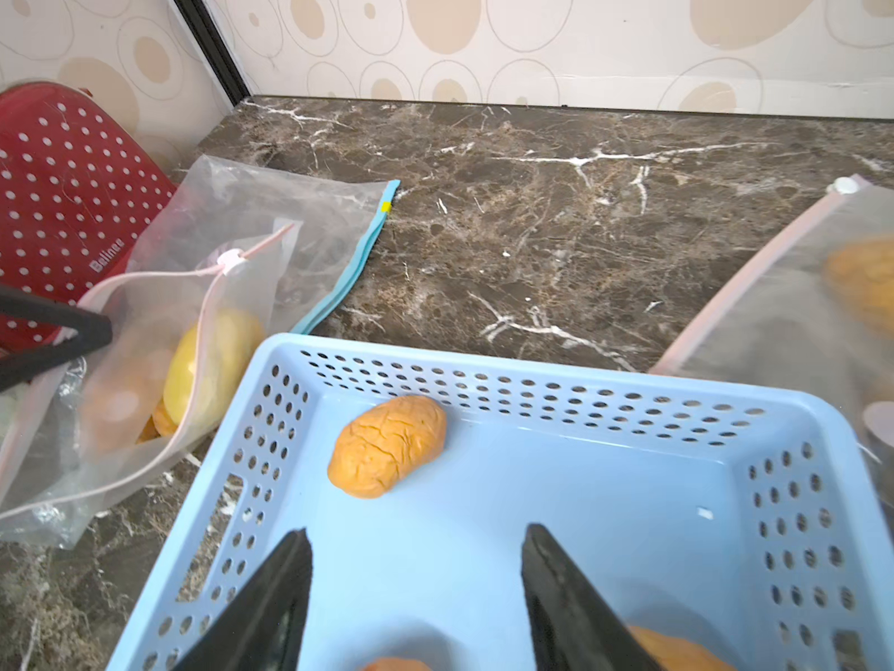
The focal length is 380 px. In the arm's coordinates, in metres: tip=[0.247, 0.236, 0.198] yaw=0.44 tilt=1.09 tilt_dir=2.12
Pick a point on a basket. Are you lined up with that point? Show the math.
Basket: at (697, 487)
Where the gripper would land if lowered vertically: (476, 589)
Offset right in the image ≈ 0.148 m
Offset up in the image ≈ 0.051 m
Image right, in the arm's axes = (cos(yaw), sin(yaw)) = (cos(0.44), sin(0.44)) = (0.905, 0.426)
Image up, in the arm's axes = (-sin(yaw), cos(yaw)) = (-0.426, 0.905)
Move = offset right * image right + offset up * image up = 0.148 * (0.905, 0.426) + 0.051 * (-0.426, 0.905) = (0.112, 0.109) m
Goal = tip + move = (0.247, 0.236) + (0.112, 0.109) = (0.359, 0.345) m
Length of the move = sqrt(0.112^2 + 0.109^2) = 0.156 m
Lined up (within 0.02 m)? 0.156 >= 0.02, so no
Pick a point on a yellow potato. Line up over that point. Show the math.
Yellow potato: at (395, 436)
Where the gripper would land if lowered vertically: (476, 589)
Offset right in the image ≈ -0.041 m
Offset up in the image ≈ 0.077 m
Image right, in the arm's axes = (cos(yaw), sin(yaw)) = (cos(0.44), sin(0.44)) = (0.905, 0.426)
Image up, in the arm's axes = (-sin(yaw), cos(yaw)) = (-0.426, 0.905)
Move = offset right * image right + offset up * image up = -0.041 * (0.905, 0.426) + 0.077 * (-0.426, 0.905) = (-0.070, 0.052) m
Goal = tip + move = (0.247, 0.236) + (-0.070, 0.052) = (0.177, 0.288) m
Length of the move = sqrt((-0.070)^2 + 0.052^2) = 0.087 m
Lined up already (within 0.02 m)? 0.087 >= 0.02, so no
